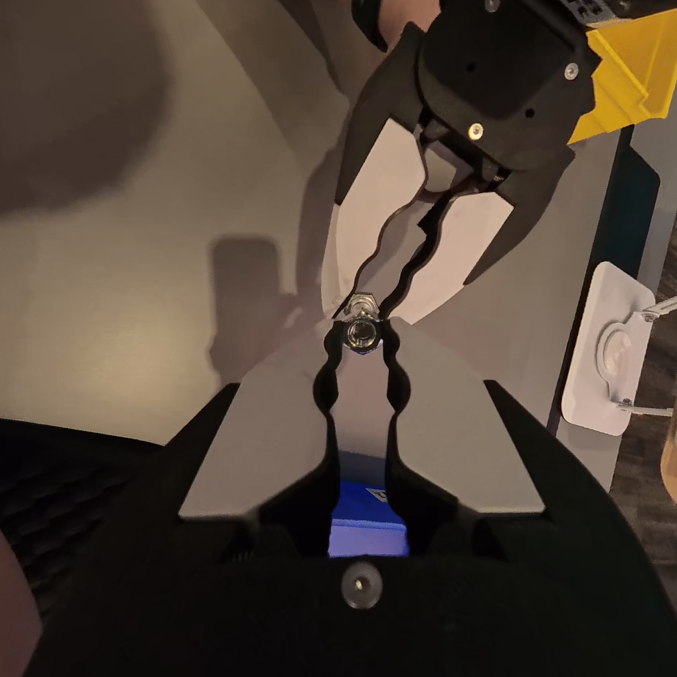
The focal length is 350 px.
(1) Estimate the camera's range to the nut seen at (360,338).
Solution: 14.0 cm
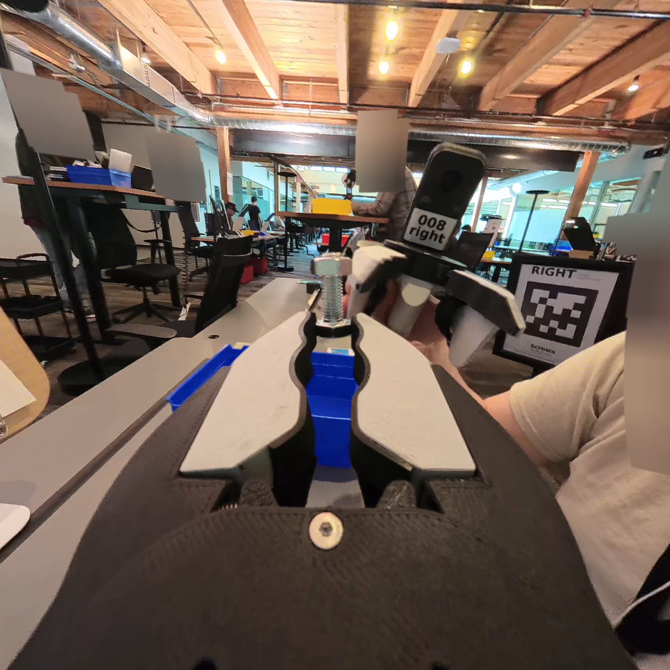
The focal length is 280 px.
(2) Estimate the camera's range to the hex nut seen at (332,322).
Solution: 12.8 cm
